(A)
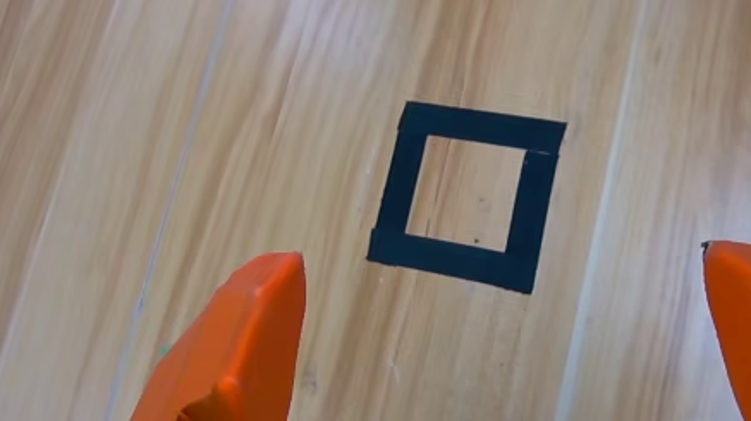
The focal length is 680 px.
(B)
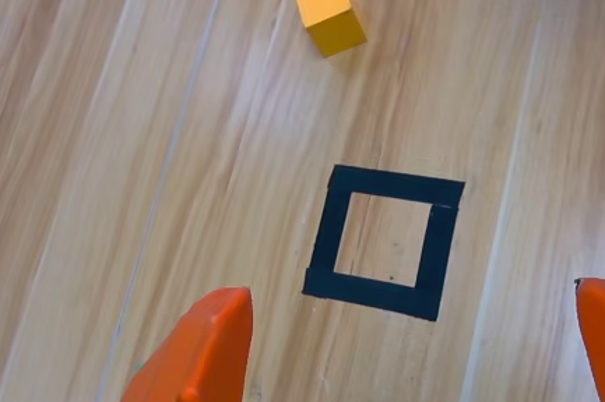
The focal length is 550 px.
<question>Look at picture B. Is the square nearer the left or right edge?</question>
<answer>Right.</answer>
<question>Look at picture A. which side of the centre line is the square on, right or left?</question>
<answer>Right.</answer>
